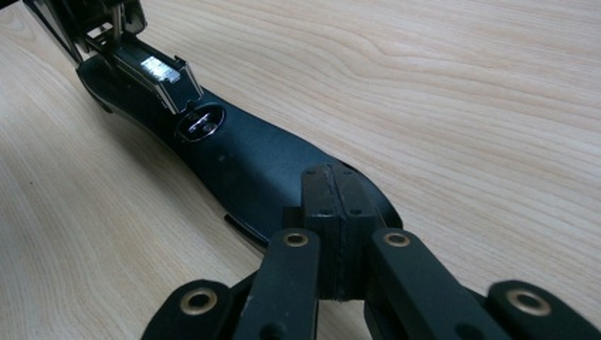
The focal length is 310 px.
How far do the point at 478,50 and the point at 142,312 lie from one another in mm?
218

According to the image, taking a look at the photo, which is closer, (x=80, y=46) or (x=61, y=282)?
(x=61, y=282)

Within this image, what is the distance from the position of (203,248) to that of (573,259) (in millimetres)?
141

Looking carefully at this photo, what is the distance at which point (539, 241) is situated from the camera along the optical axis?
0.113 metres

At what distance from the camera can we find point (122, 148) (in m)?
0.184

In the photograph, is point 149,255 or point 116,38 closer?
point 149,255

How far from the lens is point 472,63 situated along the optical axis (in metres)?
0.174

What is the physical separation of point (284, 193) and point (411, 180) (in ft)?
0.199

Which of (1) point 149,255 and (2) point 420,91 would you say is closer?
(1) point 149,255

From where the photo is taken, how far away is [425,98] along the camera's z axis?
16.4 cm

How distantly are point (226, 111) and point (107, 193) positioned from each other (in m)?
0.078

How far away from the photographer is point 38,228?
158 millimetres

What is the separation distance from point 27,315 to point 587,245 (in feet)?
0.729

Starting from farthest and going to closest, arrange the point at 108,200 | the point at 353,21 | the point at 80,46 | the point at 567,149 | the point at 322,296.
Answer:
the point at 353,21
the point at 80,46
the point at 108,200
the point at 567,149
the point at 322,296

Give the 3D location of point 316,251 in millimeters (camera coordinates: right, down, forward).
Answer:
(4, 18, 66)

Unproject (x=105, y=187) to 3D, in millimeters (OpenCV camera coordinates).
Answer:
(-106, 10, 167)

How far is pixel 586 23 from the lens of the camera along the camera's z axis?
177 millimetres

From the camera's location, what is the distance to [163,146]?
0.584 feet

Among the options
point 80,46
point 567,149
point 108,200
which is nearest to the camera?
point 567,149

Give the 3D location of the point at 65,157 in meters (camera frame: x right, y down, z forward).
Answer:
(-0.143, -0.007, 0.187)

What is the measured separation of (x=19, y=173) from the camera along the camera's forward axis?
0.611ft

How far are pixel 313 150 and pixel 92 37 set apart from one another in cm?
15.0

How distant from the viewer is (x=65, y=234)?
153mm
